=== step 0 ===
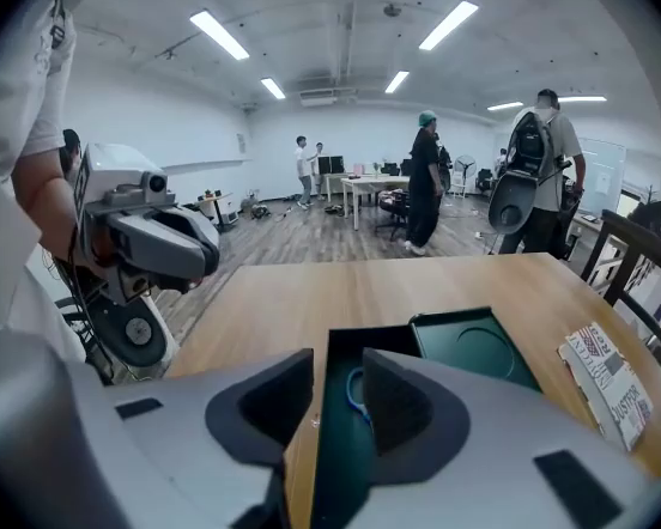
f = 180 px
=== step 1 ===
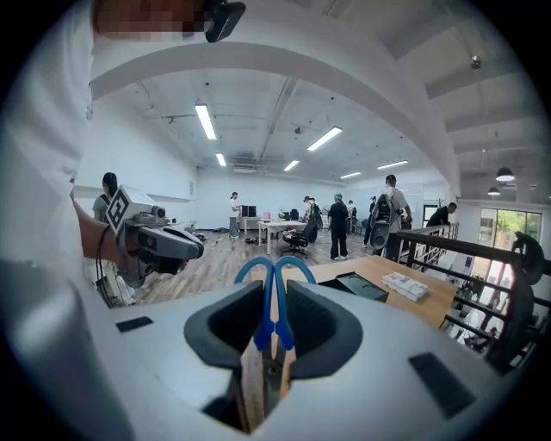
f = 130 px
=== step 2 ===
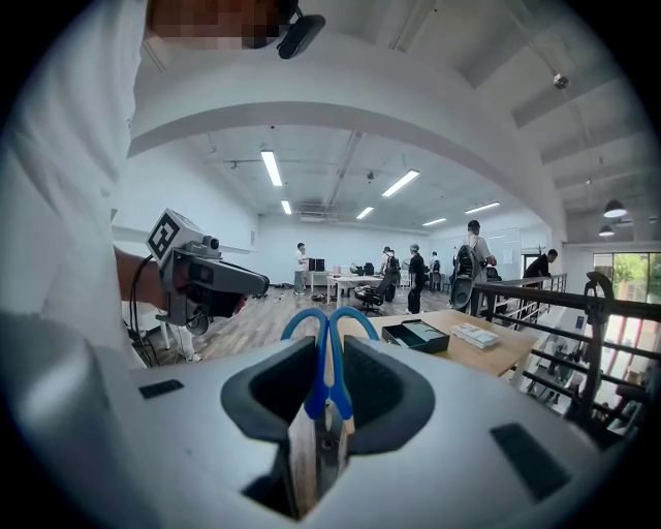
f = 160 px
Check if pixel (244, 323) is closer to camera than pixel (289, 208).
yes
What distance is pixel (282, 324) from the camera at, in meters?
2.62m
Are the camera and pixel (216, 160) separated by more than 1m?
yes
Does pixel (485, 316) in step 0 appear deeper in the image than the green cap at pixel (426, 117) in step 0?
no
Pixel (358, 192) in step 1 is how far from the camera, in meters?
5.89m
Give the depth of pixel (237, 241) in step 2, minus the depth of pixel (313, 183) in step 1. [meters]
-1.97m
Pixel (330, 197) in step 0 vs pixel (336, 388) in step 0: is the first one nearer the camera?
no
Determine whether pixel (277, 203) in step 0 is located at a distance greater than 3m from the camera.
yes
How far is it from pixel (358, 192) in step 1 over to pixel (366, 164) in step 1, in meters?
1.49m
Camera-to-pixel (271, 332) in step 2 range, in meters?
2.30m
